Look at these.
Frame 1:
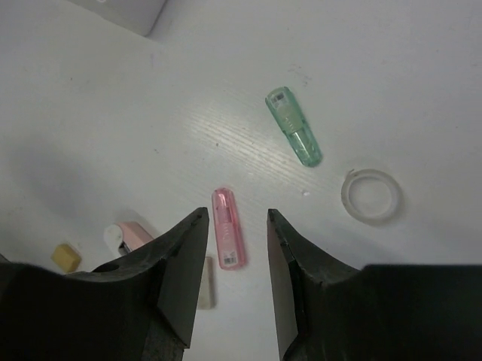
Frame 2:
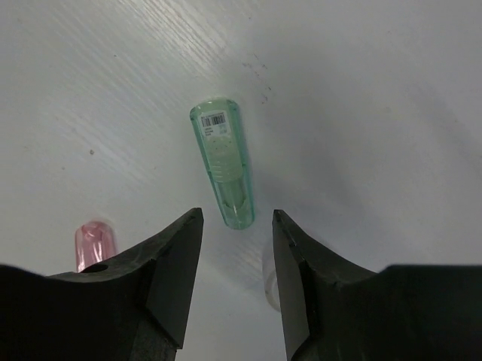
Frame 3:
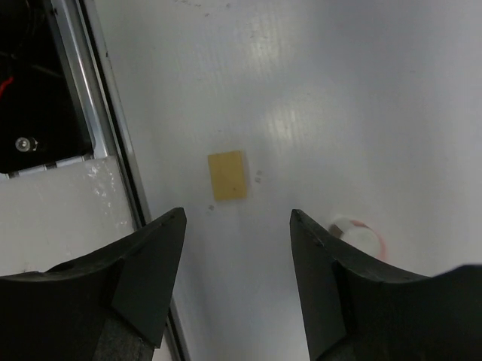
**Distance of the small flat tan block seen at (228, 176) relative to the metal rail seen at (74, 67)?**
124 millimetres

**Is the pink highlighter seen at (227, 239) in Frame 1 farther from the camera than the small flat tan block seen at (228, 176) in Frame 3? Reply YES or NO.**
YES

